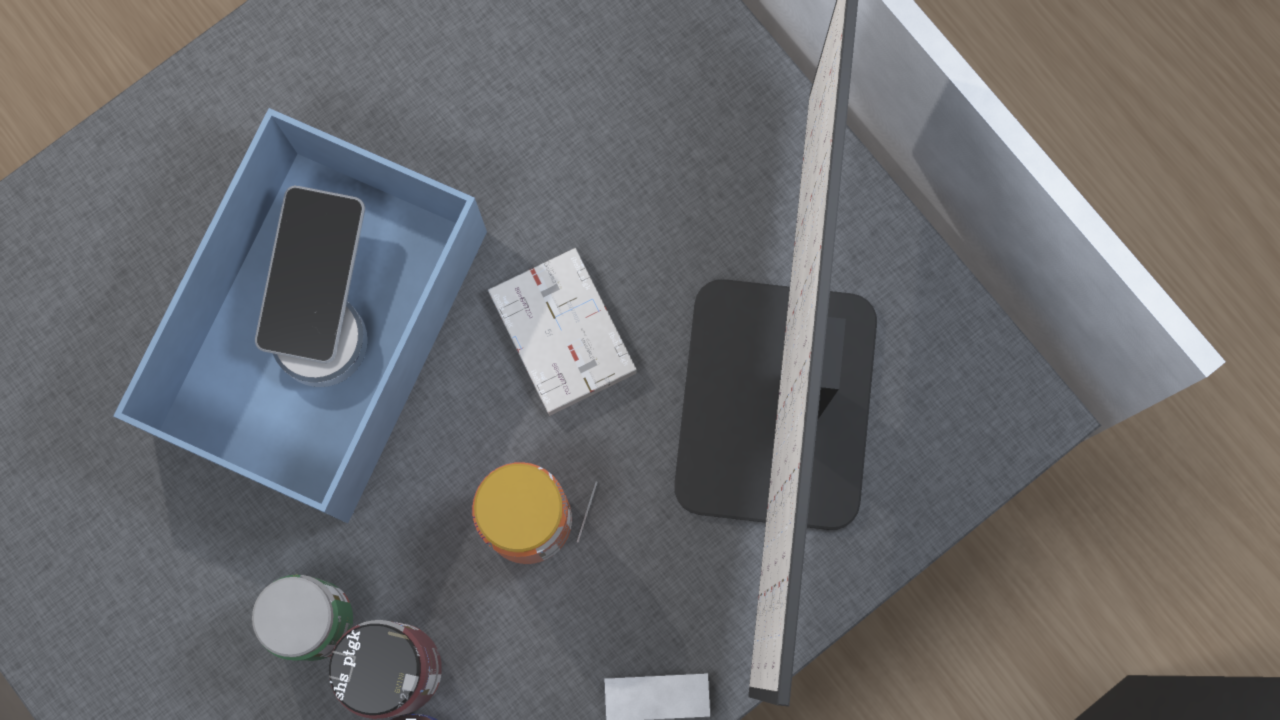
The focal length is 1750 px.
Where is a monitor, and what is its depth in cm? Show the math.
Position in the image: (751, 378)
Opposite edges: (691, 338), (873, 359)
Size in pixels = √((873 - 691)² + (359 - 338)²) = 183 px
Actual size ≈ 16.8 cm
Distance from the camera = focal length × actual size / size in pixels = 1750 × 16.8 / 183 = 160.7 cm
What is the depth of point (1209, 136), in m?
2.349
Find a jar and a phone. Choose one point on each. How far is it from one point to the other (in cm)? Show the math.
Jar: pixel (522, 513), depth ≈ 146.7 cm
Phone: pixel (310, 274), depth ≈ 157.5 cm
Difference across the image ≈ 28.6 cm
Depth difference = 157.5 - 146.7 = 10.8 cm
Distance = √(difference across the image² + depth difference²) = √(28.6² + 10.8²) = 30.6 cm
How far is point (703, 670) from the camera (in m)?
1.570
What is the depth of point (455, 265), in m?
1.567
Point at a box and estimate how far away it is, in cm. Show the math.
Position in the image: (562, 331)
Opposite edges: (532, 269), (592, 393)
Size in pixels = √((592 - 532)² + (393 - 269)²) = 138 px
Actual size ≈ 12.8 cm
Distance from the camera = focal length × actual size / size in pixels = 1750 × 12.8 / 138 = 162.3 cm
